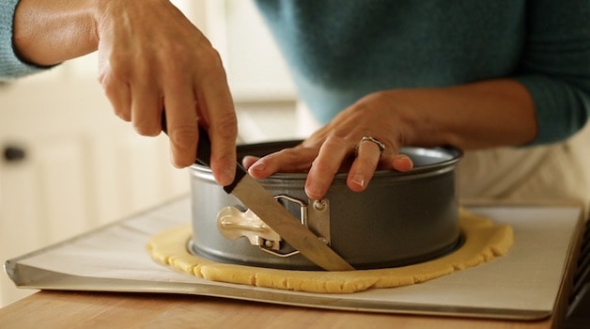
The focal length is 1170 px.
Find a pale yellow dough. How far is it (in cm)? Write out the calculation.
Position in the image: (336, 282)
Edges: (156, 259), (508, 248)
Size in the image = sqrt((508 - 156)**2 + (259 - 248)**2) = 352 px
True size ~ 28.2 cm
Depth = focal length * true size / size in the image = 1170 * 28.2 / 352 = 93.7 cm
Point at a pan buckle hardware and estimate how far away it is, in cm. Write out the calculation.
Position in the image: (266, 234)
Edges: (217, 228), (329, 220)
Size in the image = sqrt((329 - 217)**2 + (228 - 220)**2) = 112 px
True size ~ 8.8 cm
Depth = focal length * true size / size in the image = 1170 * 8.8 / 112 = 91.9 cm
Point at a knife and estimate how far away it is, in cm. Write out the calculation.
Position in the image: (273, 212)
Edges: (163, 118), (352, 269)
Size in the image = sqrt((352 - 163)**2 + (269 - 118)**2) = 242 px
True size ~ 18.6 cm
Depth = focal length * true size / size in the image = 1170 * 18.6 / 242 = 89.9 cm
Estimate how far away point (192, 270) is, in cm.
94.1
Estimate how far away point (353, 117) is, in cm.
103.4
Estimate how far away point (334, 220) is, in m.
0.917
